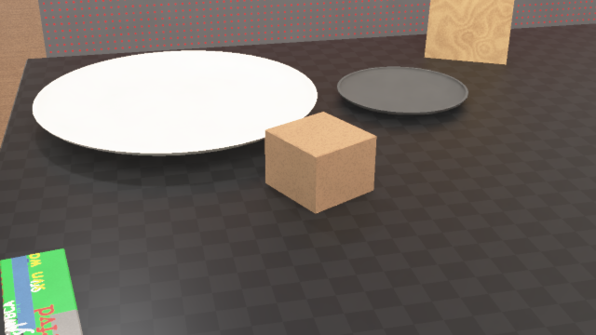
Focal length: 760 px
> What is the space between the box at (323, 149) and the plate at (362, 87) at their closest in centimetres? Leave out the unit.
11.5
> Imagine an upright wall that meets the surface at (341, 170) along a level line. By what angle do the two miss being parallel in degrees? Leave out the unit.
0
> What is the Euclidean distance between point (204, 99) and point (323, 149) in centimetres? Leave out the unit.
24.5
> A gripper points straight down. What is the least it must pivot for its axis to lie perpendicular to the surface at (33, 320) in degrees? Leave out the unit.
0
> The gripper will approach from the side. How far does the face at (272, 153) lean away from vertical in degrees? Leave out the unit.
0
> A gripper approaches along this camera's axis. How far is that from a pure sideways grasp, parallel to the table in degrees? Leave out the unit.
26
